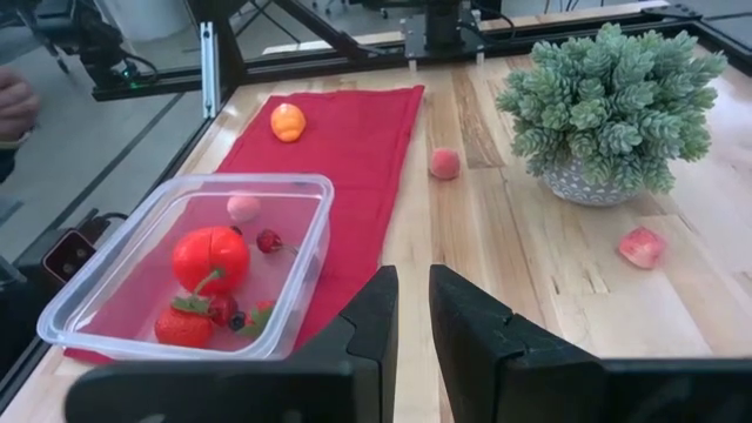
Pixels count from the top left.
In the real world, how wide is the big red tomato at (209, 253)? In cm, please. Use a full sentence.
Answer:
Side to side, the width of the big red tomato at (209, 253) is about 5.8cm.
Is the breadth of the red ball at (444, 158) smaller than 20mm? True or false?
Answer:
False
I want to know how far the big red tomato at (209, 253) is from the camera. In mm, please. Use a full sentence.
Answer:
The big red tomato at (209, 253) appears at a camera distance of 296mm.
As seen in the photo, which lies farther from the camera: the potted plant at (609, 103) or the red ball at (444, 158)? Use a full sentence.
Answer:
Between the potted plant at (609, 103) and the red ball at (444, 158), the more distant from the lens is the red ball.
